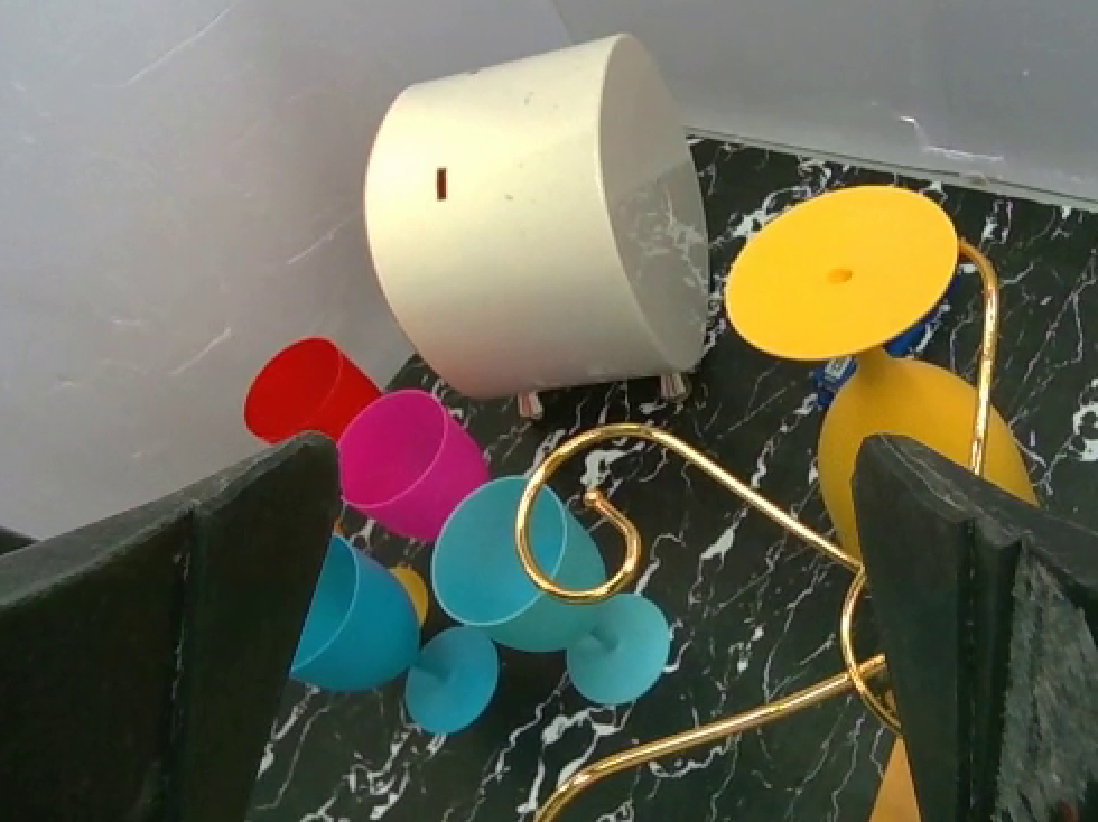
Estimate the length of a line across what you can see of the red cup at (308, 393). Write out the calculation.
Real span ~ 8.3 cm
Opposite edges: (262, 440), (346, 356)
Apparent span = sqrt((346 - 262)**2 + (440 - 356)**2) = 119 px
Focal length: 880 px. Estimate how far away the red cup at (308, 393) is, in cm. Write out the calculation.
Depth = focal length * real span / apparent span = 880 * 8.3 / 119 = 61.4 cm
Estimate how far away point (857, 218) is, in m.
0.292
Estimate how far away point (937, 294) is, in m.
0.255
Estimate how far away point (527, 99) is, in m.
0.558
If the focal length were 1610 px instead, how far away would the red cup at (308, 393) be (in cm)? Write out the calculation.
Depth = focal length * real span / apparent span = 1610 * 8.3 / 119 = 112.3 cm
